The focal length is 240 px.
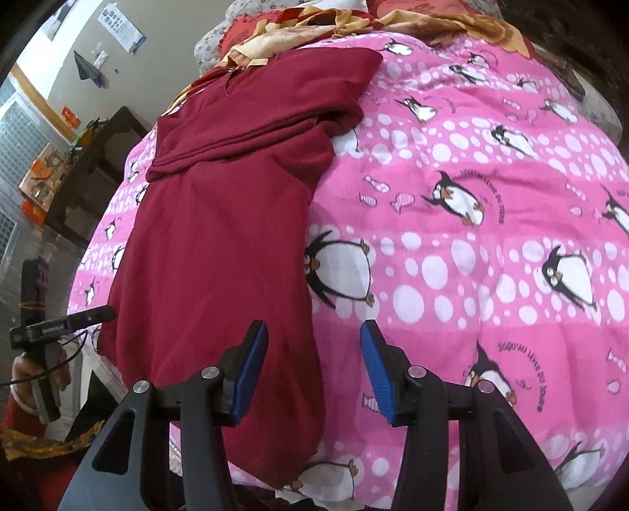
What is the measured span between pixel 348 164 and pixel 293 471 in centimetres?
22.9

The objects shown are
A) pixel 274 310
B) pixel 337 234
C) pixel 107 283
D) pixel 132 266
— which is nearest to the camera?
pixel 274 310

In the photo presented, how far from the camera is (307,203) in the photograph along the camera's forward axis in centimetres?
16.8

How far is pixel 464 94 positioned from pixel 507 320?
250 mm

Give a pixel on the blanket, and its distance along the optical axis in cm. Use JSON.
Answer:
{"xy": [471, 197], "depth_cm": 15.5}

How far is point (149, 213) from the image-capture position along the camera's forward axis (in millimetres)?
288

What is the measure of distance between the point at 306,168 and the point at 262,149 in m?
0.07

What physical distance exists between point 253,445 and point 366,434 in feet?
0.21

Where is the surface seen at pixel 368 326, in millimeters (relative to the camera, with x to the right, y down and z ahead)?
(25, 29, 109)

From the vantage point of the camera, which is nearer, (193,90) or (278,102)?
(278,102)

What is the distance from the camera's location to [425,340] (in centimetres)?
12.4

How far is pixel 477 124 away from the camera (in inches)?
6.57

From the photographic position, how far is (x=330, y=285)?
150mm

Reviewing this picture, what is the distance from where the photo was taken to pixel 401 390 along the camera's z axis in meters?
0.07

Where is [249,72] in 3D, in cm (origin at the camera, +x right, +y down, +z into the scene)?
(-10.9, -32.2, 30.1)

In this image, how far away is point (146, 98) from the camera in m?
1.12

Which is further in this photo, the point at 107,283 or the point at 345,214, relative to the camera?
the point at 107,283

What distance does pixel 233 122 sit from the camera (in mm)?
277
